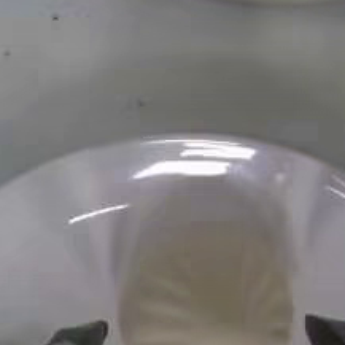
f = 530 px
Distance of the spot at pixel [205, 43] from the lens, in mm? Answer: around 279 mm
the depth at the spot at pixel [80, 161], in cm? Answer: around 24 cm
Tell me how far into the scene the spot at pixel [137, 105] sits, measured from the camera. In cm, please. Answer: around 27 cm
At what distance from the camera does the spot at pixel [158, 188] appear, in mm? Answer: around 249 mm
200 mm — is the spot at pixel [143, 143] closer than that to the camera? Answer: no
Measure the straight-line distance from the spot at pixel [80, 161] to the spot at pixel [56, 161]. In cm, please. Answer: around 1 cm
